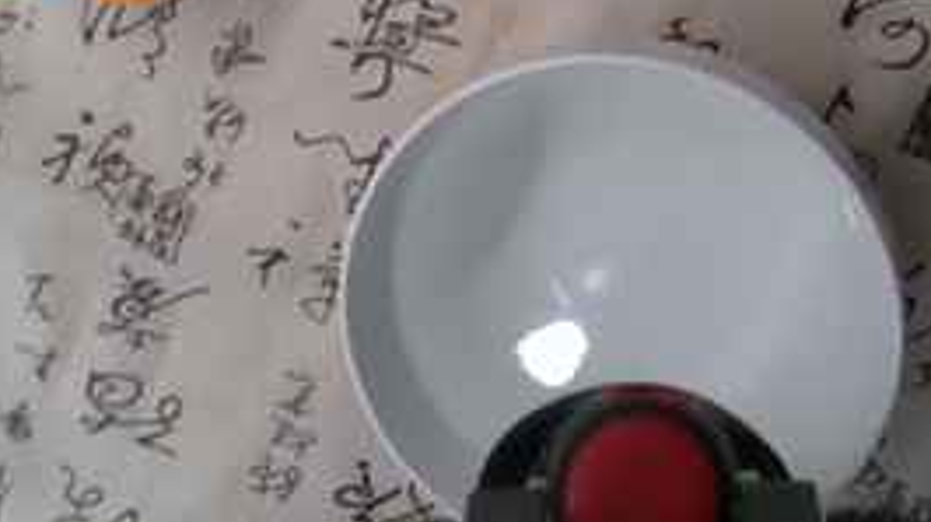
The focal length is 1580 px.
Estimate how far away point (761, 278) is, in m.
0.550
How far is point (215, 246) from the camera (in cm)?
60.9
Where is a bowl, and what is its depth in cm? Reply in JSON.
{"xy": [614, 229], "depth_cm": 55.7}
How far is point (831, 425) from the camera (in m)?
0.521
